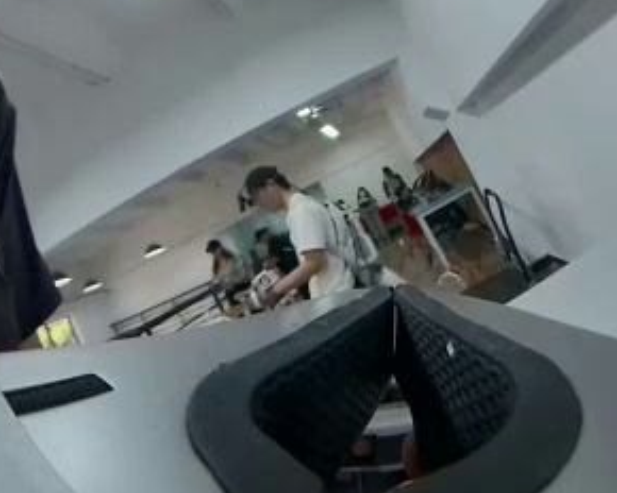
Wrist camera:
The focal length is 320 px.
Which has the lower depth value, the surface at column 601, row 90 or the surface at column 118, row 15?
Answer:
The surface at column 601, row 90
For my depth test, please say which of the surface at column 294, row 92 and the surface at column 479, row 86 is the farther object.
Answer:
The surface at column 294, row 92
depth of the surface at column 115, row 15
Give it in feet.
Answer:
Around 6.3 feet
